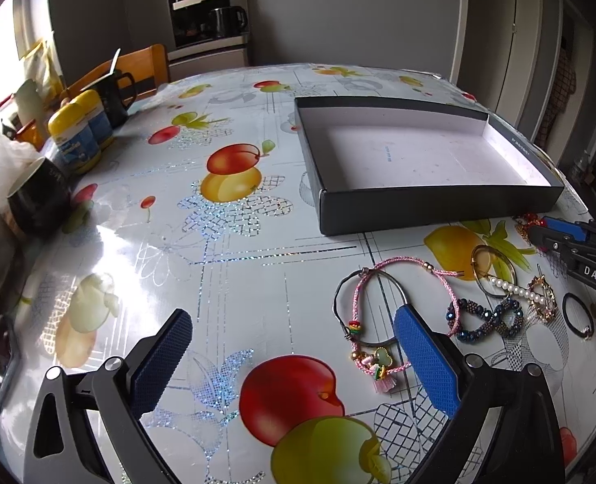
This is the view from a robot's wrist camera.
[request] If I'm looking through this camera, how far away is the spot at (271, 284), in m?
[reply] 0.152 m
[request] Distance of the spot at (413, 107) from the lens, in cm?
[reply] 25.7 cm
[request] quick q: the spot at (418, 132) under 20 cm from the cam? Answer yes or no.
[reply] No
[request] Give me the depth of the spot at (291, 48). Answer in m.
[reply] 1.064 m
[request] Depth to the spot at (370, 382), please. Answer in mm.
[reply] 112 mm
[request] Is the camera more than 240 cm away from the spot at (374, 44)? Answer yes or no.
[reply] No
